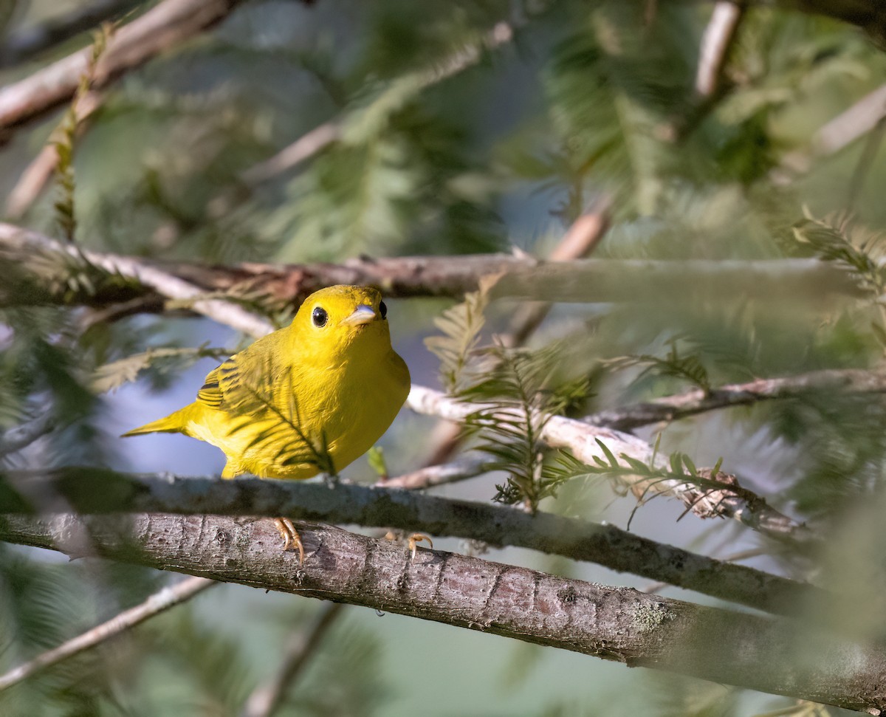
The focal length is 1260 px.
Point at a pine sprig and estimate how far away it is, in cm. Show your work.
Location: (70, 136)
Endpoints: (65, 238), (102, 25)
Apparent size = sqrt((102 - 65)^2 + (238 - 25)^2) = 216 px
True size ≈ 8.1 cm
Depth = focal length * true size / apparent size = 1260 * 8.1 / 216 = 47.2 cm
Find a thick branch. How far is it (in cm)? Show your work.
Location: (633, 450)
Endpoints: (413, 385), (811, 534)
Apparent size = sqrt((811 - 413)^2 + (534 - 385)^2) = 425 px
True size ≈ 12.9 cm
Depth = focal length * true size / apparent size = 1260 * 12.9 / 425 = 38.2 cm
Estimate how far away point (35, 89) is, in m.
0.542
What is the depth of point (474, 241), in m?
0.587
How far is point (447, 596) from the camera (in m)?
0.355
